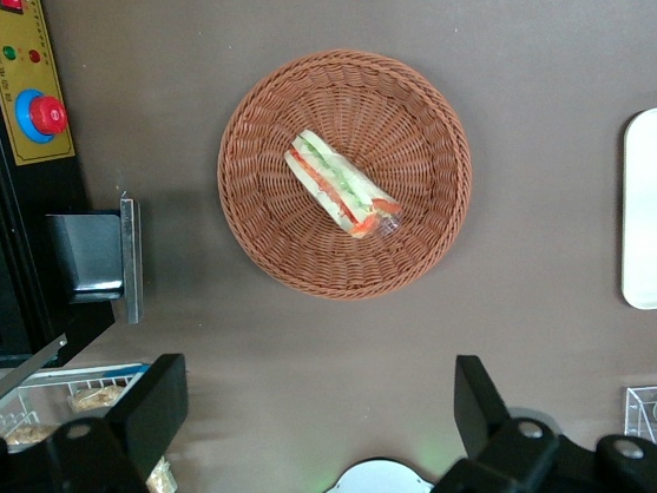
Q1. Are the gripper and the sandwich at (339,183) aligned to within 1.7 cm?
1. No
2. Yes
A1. 1

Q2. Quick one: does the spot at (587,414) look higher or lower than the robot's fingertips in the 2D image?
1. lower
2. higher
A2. 1

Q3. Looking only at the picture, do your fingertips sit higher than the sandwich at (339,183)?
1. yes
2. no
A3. 2

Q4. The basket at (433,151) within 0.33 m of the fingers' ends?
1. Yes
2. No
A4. 2

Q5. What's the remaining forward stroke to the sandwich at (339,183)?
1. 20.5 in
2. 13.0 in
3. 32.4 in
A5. 2

